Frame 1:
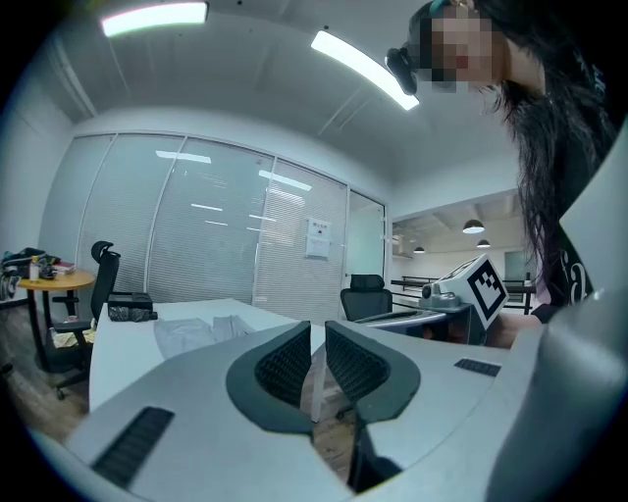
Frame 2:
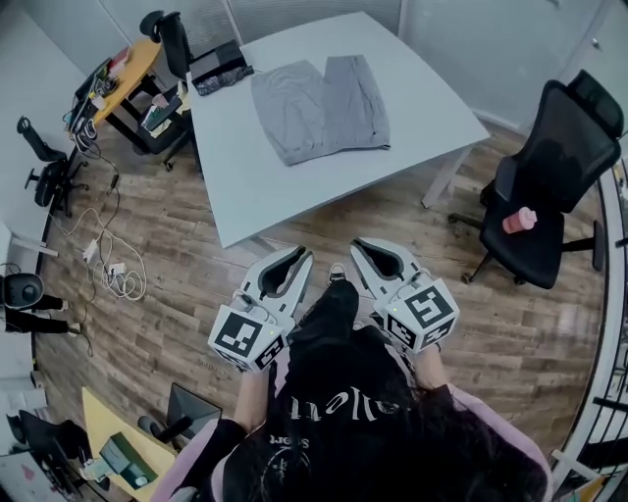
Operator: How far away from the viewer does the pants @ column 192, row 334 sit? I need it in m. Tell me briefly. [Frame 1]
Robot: About 0.49 metres from the camera.
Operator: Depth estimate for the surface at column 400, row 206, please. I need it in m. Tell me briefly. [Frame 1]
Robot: Depth: 2.43 metres.
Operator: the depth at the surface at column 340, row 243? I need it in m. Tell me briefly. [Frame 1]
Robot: 1.97 metres from the camera.
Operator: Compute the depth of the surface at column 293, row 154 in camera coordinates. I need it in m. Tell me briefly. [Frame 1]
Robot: Roughly 1.71 metres.
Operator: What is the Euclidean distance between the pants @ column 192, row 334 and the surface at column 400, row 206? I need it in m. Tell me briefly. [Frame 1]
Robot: Straight line: 3.09 metres.
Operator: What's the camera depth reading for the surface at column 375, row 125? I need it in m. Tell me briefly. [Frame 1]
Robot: Approximately 2.06 metres.
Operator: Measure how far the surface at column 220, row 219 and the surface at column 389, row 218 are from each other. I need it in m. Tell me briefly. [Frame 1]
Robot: 2.66 metres
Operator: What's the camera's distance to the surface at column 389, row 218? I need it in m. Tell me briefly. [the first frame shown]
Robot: Depth: 2.57 metres.
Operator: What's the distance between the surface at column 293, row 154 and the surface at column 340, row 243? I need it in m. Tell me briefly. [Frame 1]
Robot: That's roughly 1.34 metres.
